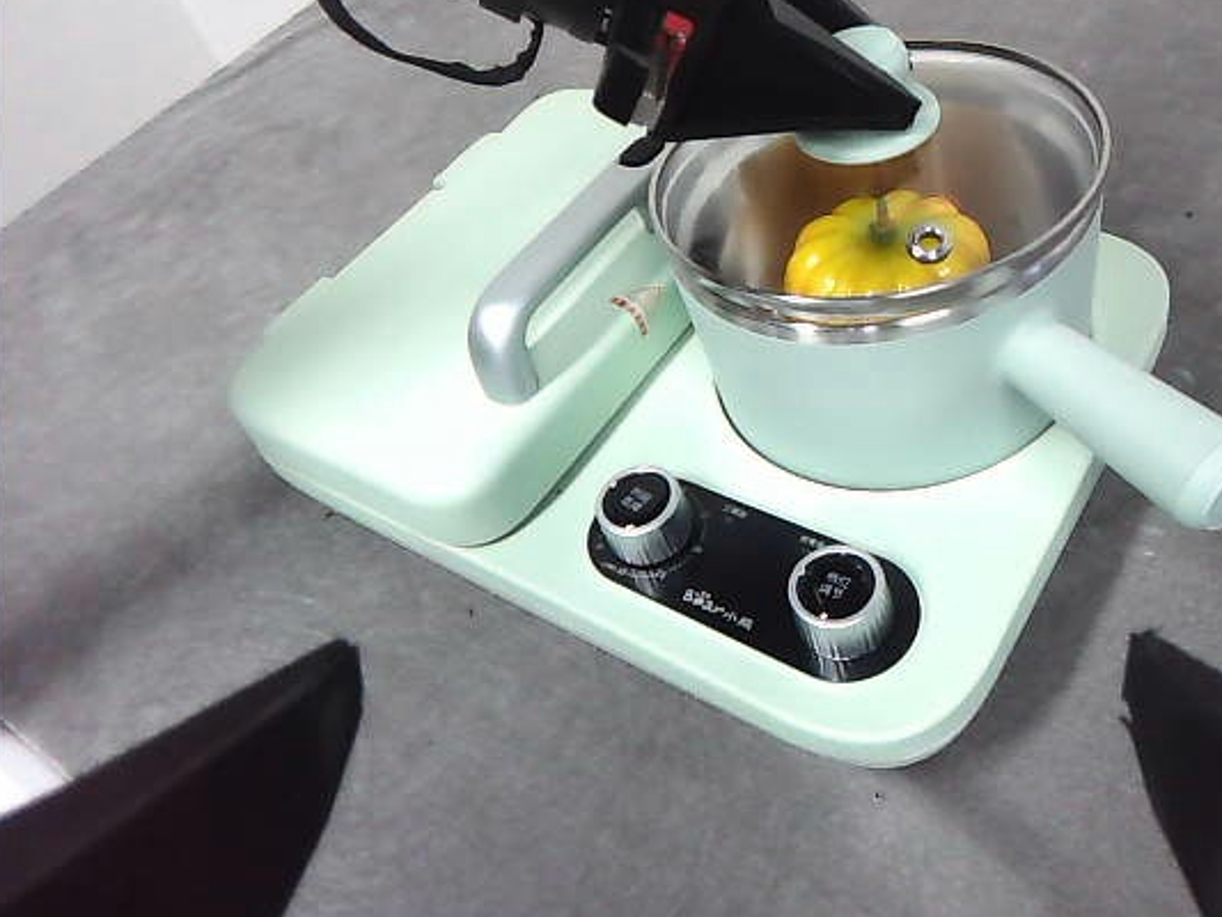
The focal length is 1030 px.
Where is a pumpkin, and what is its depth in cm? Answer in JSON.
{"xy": [872, 257], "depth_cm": 37.8}
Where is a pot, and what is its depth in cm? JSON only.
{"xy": [904, 393], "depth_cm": 34.3}
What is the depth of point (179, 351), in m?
0.630
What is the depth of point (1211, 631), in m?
0.381
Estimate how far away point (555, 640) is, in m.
0.438
